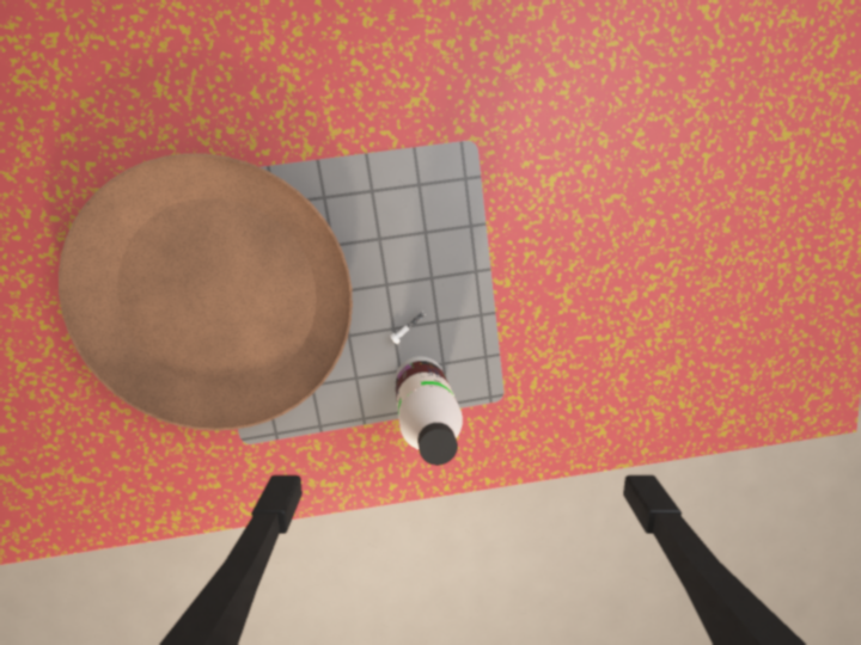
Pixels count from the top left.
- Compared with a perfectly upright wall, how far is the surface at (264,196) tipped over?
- About 58 deg
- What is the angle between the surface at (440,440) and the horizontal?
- About 0 deg
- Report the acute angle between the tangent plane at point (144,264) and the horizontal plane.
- About 0 deg
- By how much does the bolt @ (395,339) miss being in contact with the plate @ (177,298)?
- About 48 mm
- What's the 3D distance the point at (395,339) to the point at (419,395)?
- About 102 mm
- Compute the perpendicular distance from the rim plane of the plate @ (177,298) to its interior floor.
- About 26 mm
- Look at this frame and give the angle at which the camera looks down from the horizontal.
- About 76 deg
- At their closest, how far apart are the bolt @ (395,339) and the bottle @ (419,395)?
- About 22 mm
